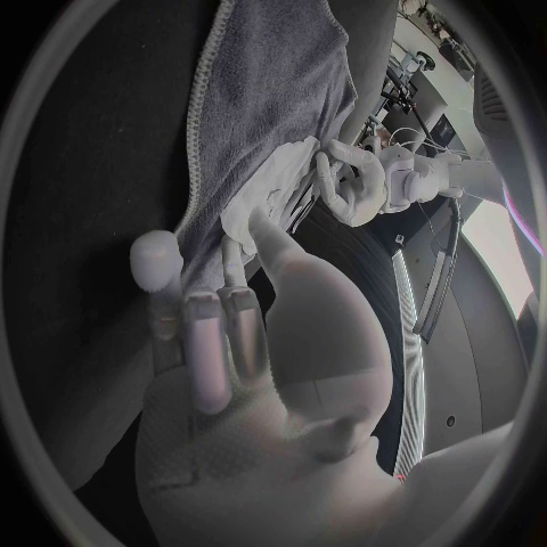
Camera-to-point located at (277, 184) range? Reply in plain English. The picture puts the point located at (277, 184) at a depth of 6.5 inches.
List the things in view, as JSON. ["near robot hand", "far robot hand", "gray cloth", "white material", "dark surface"]
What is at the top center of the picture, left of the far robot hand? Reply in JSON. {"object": "gray cloth"}
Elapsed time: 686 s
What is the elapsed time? 686 seconds
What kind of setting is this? It looks like an indoor robotics workspace with a dark surface and equipment in the background.
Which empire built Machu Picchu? Machu Picchu was built by the Inca Empire.
